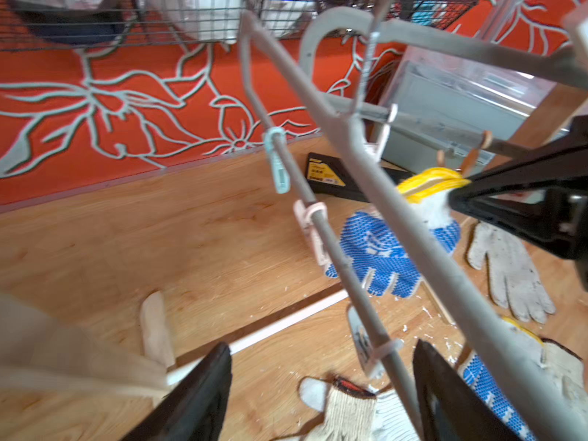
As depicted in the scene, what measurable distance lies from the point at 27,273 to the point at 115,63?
306mm

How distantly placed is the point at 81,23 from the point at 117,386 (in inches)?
10.98

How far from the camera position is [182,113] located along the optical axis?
0.468 metres

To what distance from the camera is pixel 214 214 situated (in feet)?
1.551

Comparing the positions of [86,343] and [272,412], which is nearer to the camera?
[86,343]

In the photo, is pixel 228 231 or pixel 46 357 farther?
pixel 228 231

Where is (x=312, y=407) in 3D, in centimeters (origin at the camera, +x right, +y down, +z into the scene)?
(2.6, 22.8, 32.8)

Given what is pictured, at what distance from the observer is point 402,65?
43.8cm

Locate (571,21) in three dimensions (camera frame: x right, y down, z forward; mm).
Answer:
(130, -87, 99)

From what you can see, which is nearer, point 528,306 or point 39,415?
point 39,415

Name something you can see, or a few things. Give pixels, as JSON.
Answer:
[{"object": "whitish clip", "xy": [361, 343]}]

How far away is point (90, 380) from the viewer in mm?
158

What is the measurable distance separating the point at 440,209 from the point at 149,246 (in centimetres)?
43.0

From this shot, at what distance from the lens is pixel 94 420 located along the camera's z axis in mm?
320

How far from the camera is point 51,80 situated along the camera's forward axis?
367 millimetres

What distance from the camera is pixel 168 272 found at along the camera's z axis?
41.3cm

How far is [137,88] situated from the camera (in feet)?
1.354

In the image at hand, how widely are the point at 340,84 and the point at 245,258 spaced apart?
0.427m
